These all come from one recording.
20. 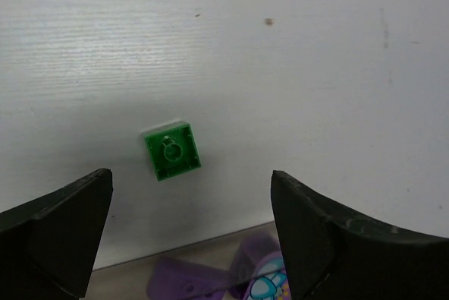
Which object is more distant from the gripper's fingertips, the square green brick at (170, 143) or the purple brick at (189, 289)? the purple brick
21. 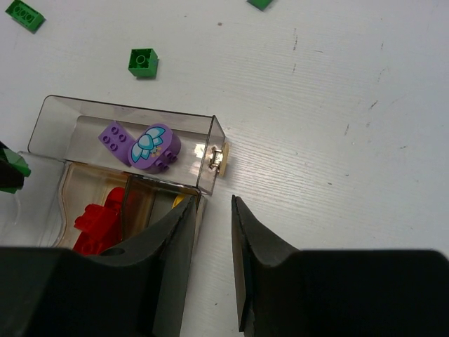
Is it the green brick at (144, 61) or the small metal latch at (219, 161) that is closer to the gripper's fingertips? the small metal latch
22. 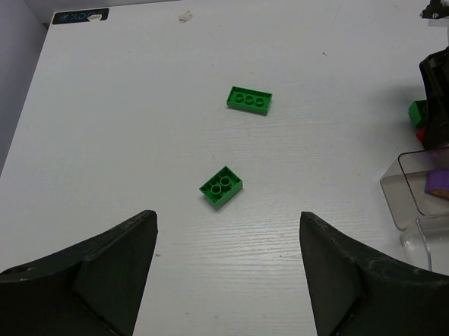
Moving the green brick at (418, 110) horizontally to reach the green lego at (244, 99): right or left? left
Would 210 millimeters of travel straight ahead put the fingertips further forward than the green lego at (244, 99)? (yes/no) no
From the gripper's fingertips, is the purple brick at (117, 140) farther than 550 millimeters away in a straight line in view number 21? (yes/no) no
